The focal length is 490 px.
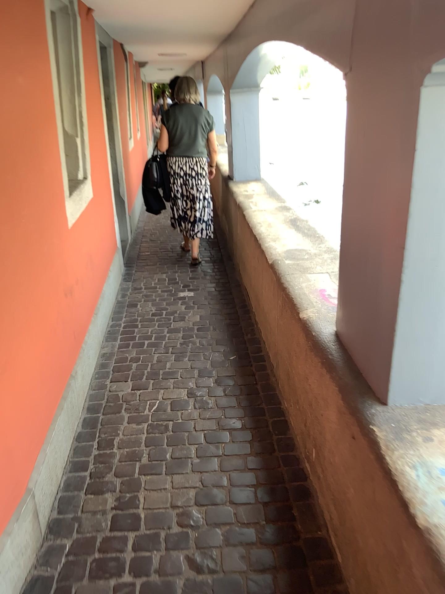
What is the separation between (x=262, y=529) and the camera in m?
1.71

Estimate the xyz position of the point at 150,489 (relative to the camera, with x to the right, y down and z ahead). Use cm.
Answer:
(-27, 77, 189)

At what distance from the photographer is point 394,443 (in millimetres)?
1242

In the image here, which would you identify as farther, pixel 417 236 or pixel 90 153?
pixel 90 153

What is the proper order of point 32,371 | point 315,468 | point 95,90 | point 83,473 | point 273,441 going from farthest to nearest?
point 95,90 → point 273,441 → point 83,473 → point 315,468 → point 32,371

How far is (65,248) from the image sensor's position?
7.43ft

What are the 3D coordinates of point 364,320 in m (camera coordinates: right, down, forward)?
(0.43, 0.09, 1.47)

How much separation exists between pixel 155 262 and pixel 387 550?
149 inches

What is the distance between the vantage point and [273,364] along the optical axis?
265 cm

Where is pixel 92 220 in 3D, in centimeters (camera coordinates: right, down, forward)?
(-81, -44, 308)

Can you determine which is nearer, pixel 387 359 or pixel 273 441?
pixel 387 359

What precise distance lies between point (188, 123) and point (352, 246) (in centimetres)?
321

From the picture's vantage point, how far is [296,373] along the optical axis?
207 cm

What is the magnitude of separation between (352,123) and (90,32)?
2.48 meters

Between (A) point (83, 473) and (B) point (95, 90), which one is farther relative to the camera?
(B) point (95, 90)

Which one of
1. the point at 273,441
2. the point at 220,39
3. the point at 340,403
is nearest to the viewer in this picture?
the point at 340,403

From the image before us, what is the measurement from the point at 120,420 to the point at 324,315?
110 cm

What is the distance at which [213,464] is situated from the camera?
202cm

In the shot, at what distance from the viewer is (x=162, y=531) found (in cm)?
171

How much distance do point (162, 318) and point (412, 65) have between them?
2610 millimetres

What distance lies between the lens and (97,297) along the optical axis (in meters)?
3.01

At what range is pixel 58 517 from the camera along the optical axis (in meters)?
1.78

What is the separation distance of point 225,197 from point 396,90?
3705 mm
